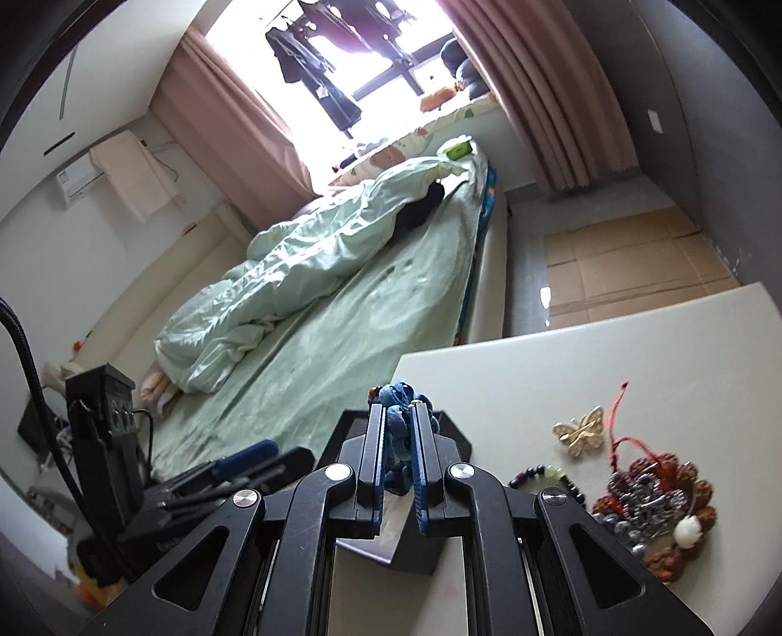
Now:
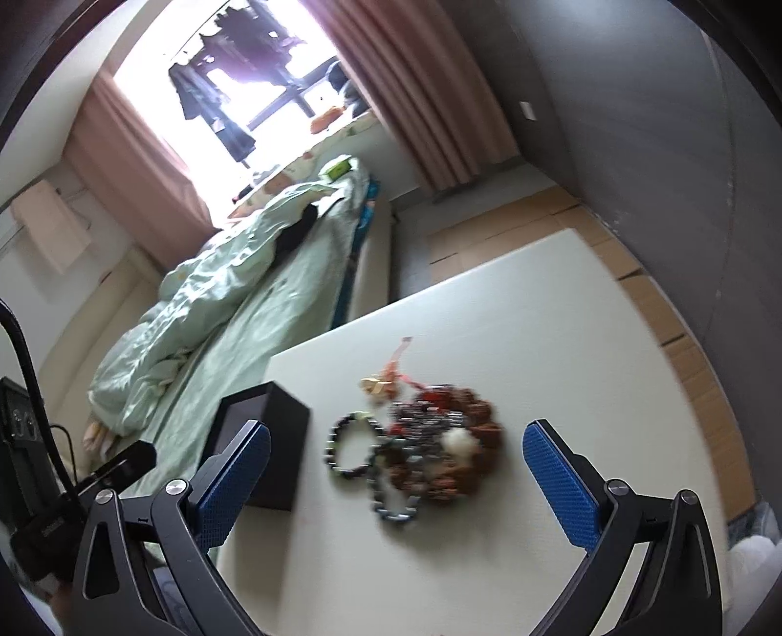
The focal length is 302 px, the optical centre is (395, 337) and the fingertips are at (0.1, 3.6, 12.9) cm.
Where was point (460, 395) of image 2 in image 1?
[685, 472]
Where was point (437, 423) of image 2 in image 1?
[659, 503]
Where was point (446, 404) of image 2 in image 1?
[671, 482]
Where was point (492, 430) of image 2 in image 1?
[711, 517]
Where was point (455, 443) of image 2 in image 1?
[687, 533]
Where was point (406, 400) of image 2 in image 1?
[618, 465]
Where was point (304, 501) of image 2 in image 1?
[455, 566]
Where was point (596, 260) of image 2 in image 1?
out of view
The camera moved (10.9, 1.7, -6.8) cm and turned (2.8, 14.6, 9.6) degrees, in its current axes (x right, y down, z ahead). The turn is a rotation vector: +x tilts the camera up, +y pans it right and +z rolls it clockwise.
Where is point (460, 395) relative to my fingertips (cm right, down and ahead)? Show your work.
Match in image 1: (685, 472)
Lens distortion: too large to triangulate
Depth by eye ≈ 20.6 cm
Right of the camera ≈ 4.6 cm
Down from the camera ≈ 4.1 cm
Offset = (right, down, depth) − fingertips = (4.6, 4.1, 20.6) − (0.1, 3.6, 12.9) = (4.5, 0.5, 7.7) cm
Would closing now pinch that exact spot? no
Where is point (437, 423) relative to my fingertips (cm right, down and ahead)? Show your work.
Match in image 1: (659, 503)
Lens distortion: too large to triangulate
Depth by eye ≈ 20.1 cm
Right of the camera ≈ 2.9 cm
Down from the camera ≈ 5.9 cm
Offset = (right, down, depth) − fingertips = (2.9, 5.9, 20.1) − (0.1, 3.6, 12.9) = (2.8, 2.3, 7.2) cm
Would closing now pinch that exact spot? no
